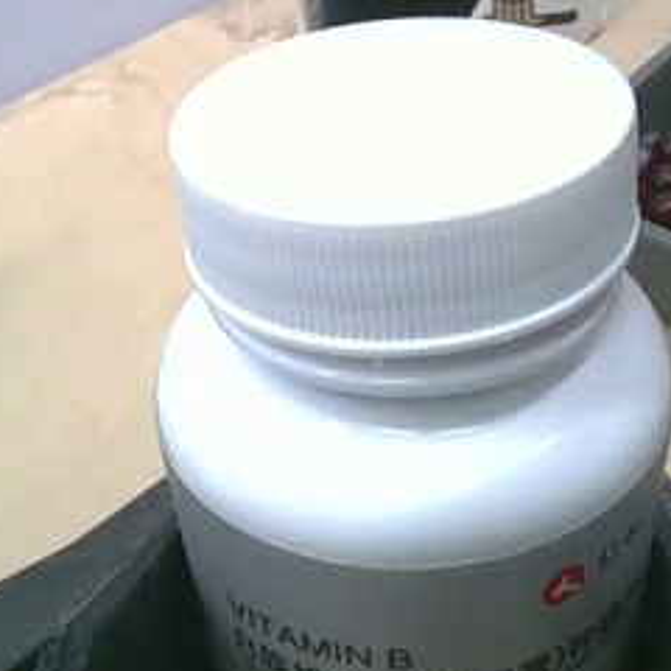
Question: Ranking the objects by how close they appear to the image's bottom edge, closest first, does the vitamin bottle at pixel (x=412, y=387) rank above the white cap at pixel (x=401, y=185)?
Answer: Yes

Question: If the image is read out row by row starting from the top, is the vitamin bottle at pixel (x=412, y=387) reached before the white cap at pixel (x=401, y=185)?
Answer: No

